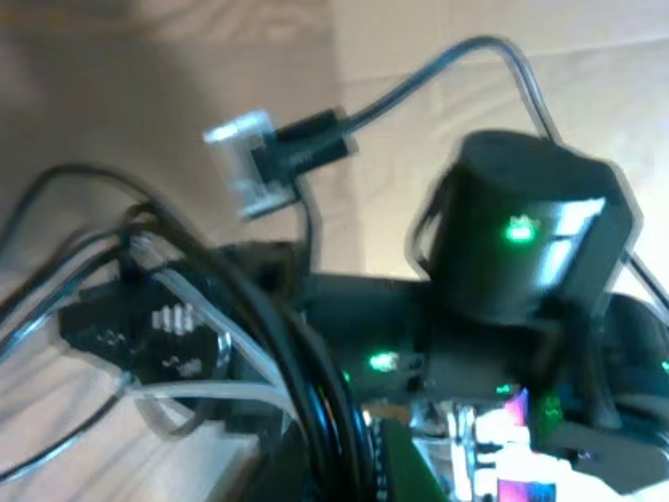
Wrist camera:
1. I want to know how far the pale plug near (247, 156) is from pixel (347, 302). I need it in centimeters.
7.1cm
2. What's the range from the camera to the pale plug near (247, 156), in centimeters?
20.7cm
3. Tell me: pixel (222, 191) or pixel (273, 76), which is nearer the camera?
pixel (222, 191)
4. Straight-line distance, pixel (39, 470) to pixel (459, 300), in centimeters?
23.3cm
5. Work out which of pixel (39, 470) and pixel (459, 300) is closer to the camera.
pixel (459, 300)
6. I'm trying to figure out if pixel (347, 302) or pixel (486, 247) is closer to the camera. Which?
pixel (486, 247)
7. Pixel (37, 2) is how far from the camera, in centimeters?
28.2cm
